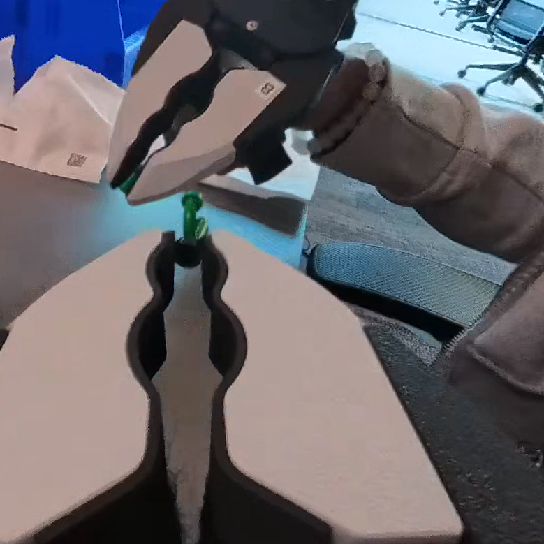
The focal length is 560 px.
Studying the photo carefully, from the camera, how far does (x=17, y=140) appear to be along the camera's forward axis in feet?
1.153

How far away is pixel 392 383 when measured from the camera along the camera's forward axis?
3.44 inches

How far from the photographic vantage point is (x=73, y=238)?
11.83 inches

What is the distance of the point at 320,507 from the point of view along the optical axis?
0.068 m

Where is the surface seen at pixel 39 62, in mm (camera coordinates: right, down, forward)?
(-180, -160, 410)

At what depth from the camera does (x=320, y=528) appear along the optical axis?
6.6 cm

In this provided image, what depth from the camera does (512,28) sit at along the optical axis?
13.300ft

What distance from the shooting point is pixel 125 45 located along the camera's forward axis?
40.2cm

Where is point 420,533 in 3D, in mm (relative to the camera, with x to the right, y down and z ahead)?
(16, 30, 67)

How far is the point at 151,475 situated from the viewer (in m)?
0.069

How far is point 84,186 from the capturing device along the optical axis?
34.8cm
